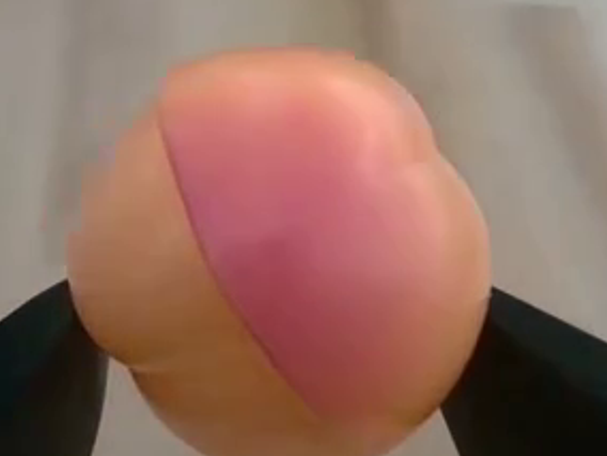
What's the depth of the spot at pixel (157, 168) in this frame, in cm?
about 7.7 centimetres
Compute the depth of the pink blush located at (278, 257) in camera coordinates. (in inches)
about 3.0 inches
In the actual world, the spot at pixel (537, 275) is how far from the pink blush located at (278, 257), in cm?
about 20.5 centimetres
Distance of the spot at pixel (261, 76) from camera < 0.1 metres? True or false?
true
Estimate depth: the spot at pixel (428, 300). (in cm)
about 8.1 centimetres
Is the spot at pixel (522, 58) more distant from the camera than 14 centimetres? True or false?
true
